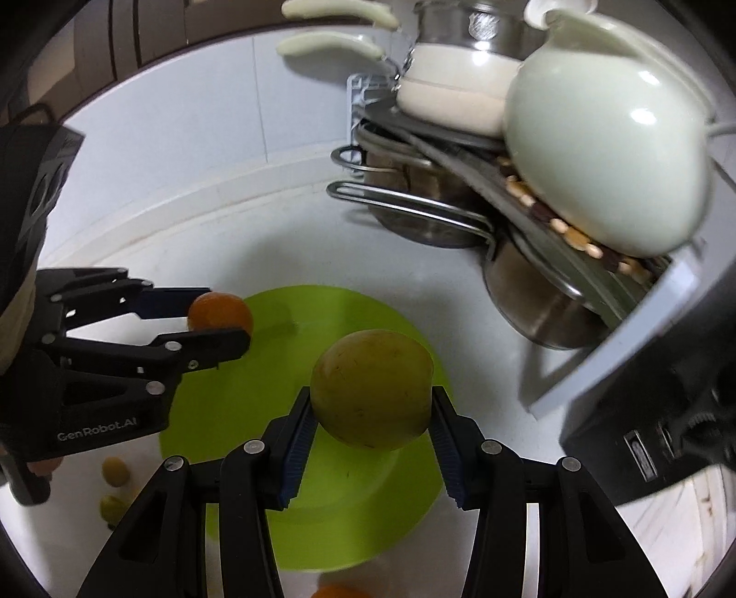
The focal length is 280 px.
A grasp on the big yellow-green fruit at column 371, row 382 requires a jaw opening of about 4.1 centimeters.
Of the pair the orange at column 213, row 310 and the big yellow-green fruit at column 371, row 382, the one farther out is the orange.
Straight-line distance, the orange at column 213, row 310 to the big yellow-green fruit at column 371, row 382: 10.5 centimeters.
